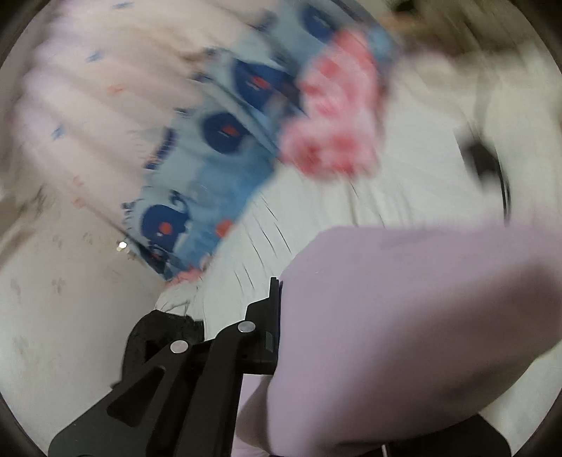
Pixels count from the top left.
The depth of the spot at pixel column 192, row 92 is 676 mm.
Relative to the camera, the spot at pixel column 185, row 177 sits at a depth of 809 mm.
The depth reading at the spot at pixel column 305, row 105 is 590 mm.
